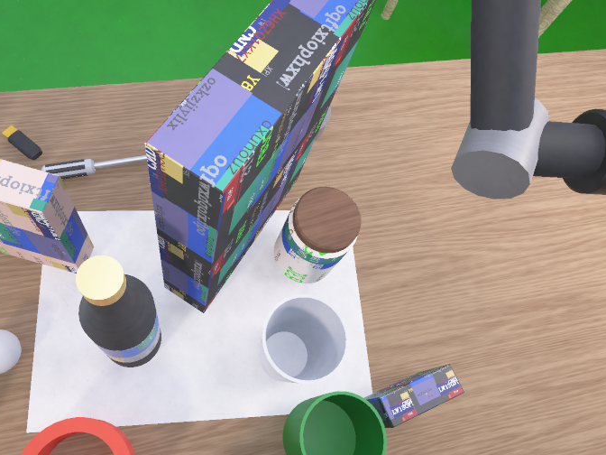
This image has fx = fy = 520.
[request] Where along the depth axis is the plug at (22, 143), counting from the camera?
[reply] 58.2 cm.
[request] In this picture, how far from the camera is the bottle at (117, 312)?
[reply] 36.3 cm.
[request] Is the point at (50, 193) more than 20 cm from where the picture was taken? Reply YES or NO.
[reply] YES.
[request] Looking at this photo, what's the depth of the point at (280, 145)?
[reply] 37.2 cm.
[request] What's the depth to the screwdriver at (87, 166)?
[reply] 58.0 cm.
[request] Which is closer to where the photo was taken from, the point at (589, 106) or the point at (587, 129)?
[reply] The point at (587, 129).
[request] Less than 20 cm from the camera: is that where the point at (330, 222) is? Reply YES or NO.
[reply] NO.
